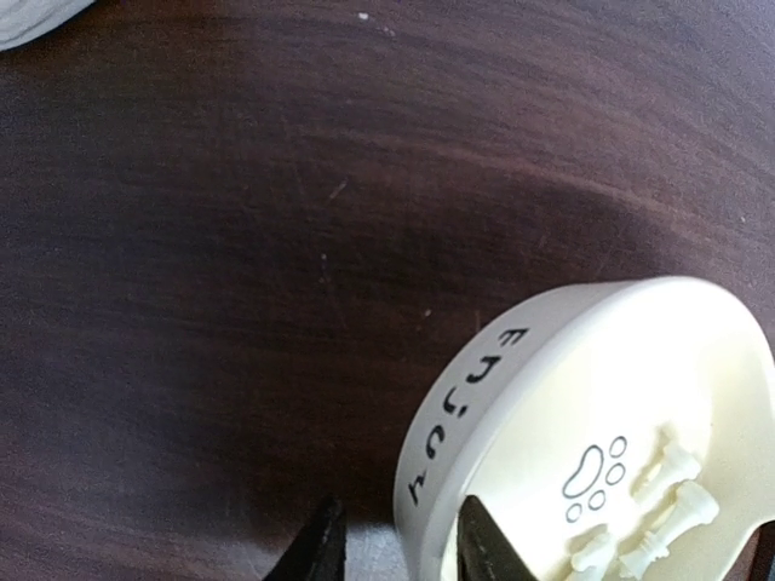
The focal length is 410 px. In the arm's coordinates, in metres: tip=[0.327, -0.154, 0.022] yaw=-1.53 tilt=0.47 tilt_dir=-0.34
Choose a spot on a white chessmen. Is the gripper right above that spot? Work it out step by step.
White chessmen: at (679, 466)
Going straight down, the gripper lands at: (402, 512)
Offset right in the image: about 0.096 m
Offset up in the image: about -0.002 m
Image right, in the arm's axes = (cos(yaw), sin(yaw)) = (cos(-1.53), sin(-1.53)) = (0.041, -0.999)
Image up, in the arm's axes = (-sin(yaw), cos(yaw)) = (0.999, 0.041)
Move = offset right * image right + offset up * image up = 0.096 * (0.041, -0.999) + (-0.002) * (0.999, 0.041) = (0.002, -0.096) m
Goal = tip + move = (0.327, -0.154) + (0.002, -0.096) = (0.329, -0.250) m
Distance to move = sqrt(0.002^2 + (-0.096)^2) = 0.096 m
Lined up (within 0.02 m)? 0.096 >= 0.02, so no
